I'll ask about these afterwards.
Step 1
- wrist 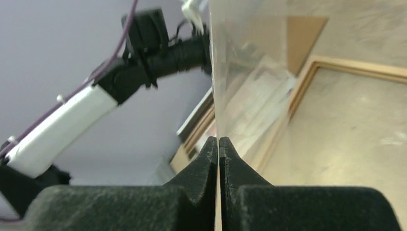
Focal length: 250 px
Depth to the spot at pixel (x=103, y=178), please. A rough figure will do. 845 mm
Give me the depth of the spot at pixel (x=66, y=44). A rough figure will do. 659 mm
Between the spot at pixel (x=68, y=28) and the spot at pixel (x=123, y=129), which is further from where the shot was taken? the spot at pixel (x=123, y=129)
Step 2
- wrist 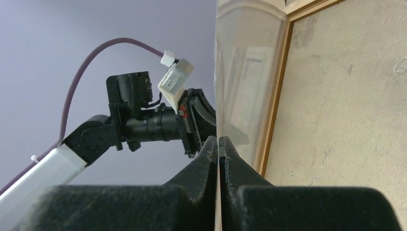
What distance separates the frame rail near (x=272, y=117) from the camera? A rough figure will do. 412 mm
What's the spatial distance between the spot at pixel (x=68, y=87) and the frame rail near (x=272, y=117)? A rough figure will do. 552 mm
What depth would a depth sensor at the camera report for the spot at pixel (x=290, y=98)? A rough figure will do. 371 mm
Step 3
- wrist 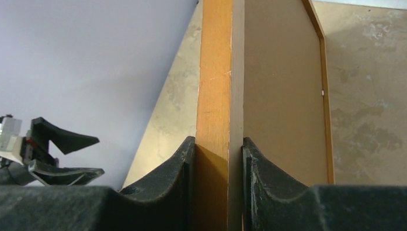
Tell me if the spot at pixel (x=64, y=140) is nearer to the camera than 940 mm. yep
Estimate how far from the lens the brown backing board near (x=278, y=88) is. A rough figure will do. 209 mm
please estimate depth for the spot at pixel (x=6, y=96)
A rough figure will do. 607 mm
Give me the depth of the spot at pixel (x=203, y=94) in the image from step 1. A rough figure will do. 897 mm
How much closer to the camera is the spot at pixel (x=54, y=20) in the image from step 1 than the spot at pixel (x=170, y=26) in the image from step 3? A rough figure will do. 145 mm
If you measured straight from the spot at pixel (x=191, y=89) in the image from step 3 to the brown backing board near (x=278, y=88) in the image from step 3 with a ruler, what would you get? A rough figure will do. 474 mm
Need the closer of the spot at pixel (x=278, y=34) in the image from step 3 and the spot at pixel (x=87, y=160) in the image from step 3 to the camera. the spot at pixel (x=278, y=34) in the image from step 3
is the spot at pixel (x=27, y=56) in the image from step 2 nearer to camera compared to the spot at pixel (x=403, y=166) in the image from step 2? nope
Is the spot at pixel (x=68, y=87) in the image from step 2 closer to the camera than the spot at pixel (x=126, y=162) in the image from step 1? yep
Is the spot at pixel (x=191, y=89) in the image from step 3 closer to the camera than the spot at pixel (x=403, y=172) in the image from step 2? nope
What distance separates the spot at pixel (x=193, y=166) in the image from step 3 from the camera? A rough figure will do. 112 mm
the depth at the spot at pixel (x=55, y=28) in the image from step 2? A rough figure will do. 668 mm
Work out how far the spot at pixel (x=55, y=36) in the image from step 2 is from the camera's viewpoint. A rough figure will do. 670 mm
